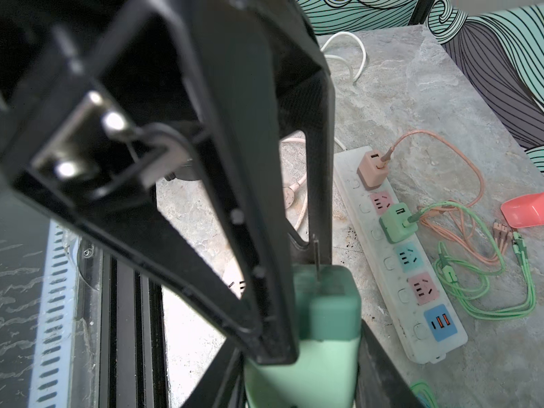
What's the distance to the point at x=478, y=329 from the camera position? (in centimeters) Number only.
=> 29.5
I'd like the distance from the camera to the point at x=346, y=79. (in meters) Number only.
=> 0.495
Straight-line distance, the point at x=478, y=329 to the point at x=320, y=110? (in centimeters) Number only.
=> 40.1
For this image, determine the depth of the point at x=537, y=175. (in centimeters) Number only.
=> 38.9
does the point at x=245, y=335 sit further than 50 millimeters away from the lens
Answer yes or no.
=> yes
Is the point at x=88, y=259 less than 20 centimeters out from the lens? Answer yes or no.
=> no
